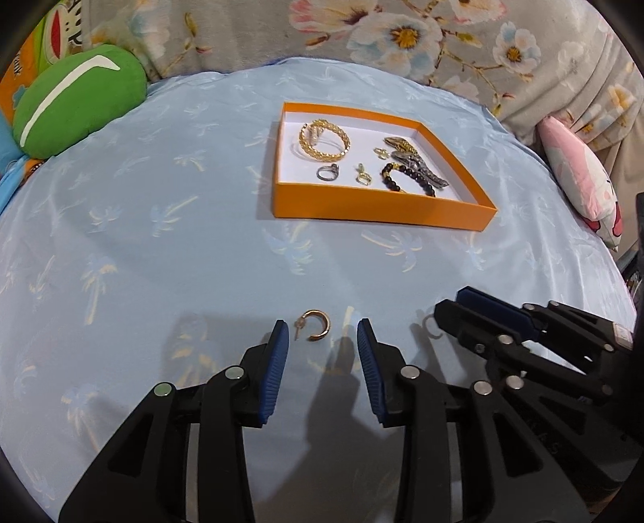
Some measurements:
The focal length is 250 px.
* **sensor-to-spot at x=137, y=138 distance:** 10 inches
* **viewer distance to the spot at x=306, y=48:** 16 inches
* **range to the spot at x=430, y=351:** 5 inches
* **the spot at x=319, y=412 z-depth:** 4 inches
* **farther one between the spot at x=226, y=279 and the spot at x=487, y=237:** The spot at x=487, y=237
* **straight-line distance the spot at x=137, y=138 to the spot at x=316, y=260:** 13 inches
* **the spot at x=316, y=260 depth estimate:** 7 inches
